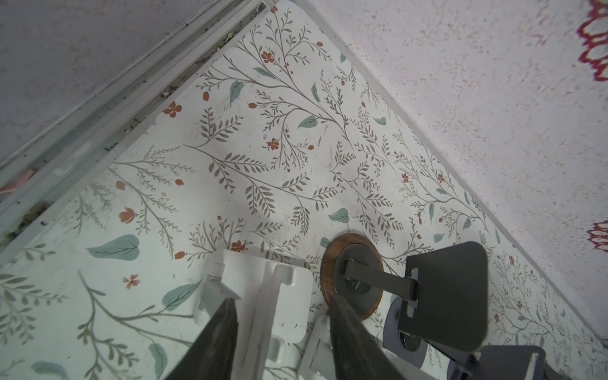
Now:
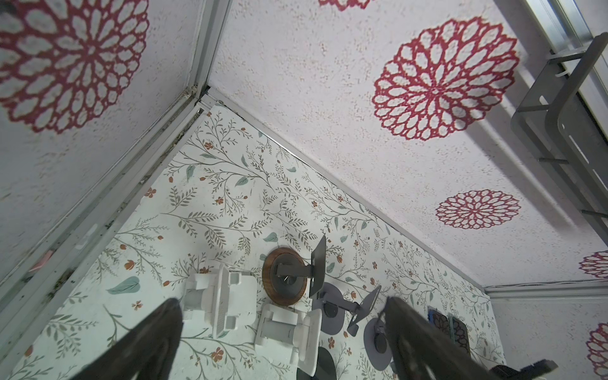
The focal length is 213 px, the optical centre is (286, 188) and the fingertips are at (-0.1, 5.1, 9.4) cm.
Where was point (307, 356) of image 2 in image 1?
out of view
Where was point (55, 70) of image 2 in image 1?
out of view
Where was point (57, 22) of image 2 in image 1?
out of view
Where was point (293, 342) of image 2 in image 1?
out of view
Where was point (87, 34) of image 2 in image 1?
out of view
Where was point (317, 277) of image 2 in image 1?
[425, 304]
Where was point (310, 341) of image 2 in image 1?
out of view
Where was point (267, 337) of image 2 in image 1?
[320, 373]
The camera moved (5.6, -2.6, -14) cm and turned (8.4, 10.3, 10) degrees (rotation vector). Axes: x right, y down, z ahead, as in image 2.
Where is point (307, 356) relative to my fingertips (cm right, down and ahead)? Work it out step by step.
In image 1: out of view, so can't triangulate
Estimated depth ≈ 25.4 cm
Right of the camera ≈ 2.7 cm
Down from the camera ≈ 18.8 cm
Offset = (right, down, depth) - fingertips = (2.7, 18.8, 25.4) - (-0.1, 5.1, 9.4) = (2.8, 13.7, 16.0) cm
Between the fingers? no
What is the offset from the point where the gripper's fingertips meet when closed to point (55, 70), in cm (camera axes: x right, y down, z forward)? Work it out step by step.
In image 1: out of view, so can't triangulate
Estimated depth ≈ 18.1 cm
Right of the camera ≈ -19.7 cm
Down from the camera ≈ -9.5 cm
Offset = (right, down, depth) - fingertips = (-19.7, -9.5, 18.1) - (-0.1, 5.1, 9.4) = (-19.6, -14.6, 8.7) cm
Between the fingers? no
